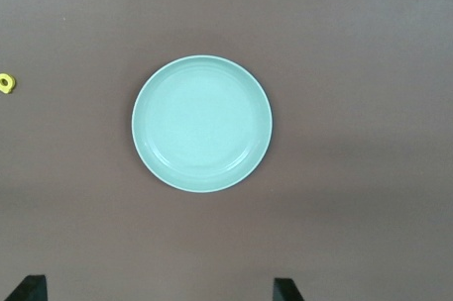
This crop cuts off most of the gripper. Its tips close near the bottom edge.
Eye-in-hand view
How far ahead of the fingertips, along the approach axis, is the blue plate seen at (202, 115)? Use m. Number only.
0.405
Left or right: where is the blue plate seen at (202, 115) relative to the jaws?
right
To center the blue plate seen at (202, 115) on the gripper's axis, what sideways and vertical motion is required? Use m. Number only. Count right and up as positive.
(0.035, 0.060)
